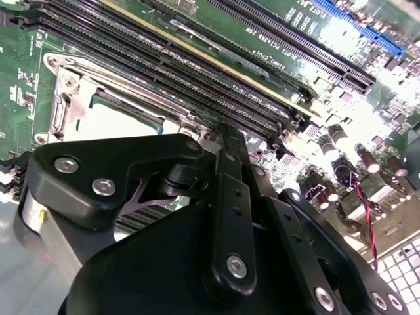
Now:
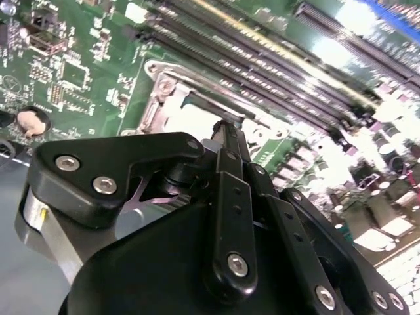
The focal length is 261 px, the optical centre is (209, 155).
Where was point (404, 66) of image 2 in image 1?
[339, 59]
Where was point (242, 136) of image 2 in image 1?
hidden
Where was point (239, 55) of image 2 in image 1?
[149, 46]
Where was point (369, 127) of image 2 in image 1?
[304, 131]
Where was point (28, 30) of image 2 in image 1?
out of view
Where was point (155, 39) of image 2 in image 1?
[44, 26]
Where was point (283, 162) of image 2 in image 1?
hidden
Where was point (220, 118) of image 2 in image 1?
[136, 119]
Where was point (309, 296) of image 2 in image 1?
on the gripper
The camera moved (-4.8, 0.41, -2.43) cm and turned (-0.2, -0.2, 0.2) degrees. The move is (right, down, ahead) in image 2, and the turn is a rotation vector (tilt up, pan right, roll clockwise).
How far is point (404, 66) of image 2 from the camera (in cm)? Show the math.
Same point in image 1: (339, 59)
Lens distortion: small
Corrected for the turn = (339, 59) rotated by (0.2, 0.2, -0.2) degrees = (340, 57)
Shift in x = 340 - 404 = -64 px
Pixels from centre = 340 - 209 = 131 px
Depth = (focal length · move right - pixels from centre · move ahead) / shift = (261 · (-4.8) - 131 · (-2.43)) / (-64) = (-1252.8 - (-318.33)) / (-64) = -934.47 / (-64) = 14.6 cm
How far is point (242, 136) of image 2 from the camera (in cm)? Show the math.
Same point in image 1: hidden, so can't triangulate
Depth ≈ 15.5 cm
